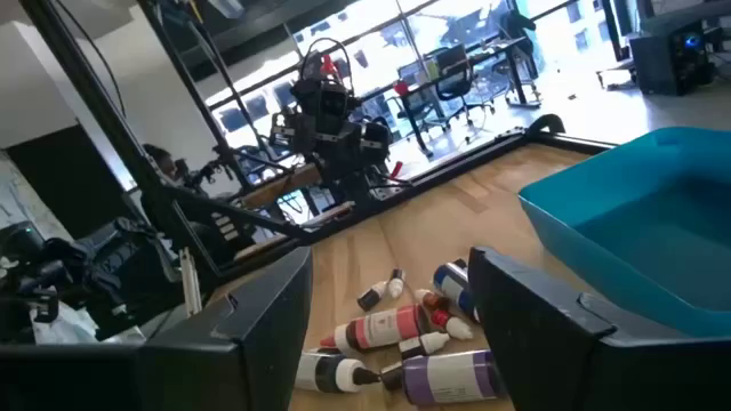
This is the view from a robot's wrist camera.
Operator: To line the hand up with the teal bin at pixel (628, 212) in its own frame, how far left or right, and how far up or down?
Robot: 27.9 centimetres right; 9.6 centimetres down
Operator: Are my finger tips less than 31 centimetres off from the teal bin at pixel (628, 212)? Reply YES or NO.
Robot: NO
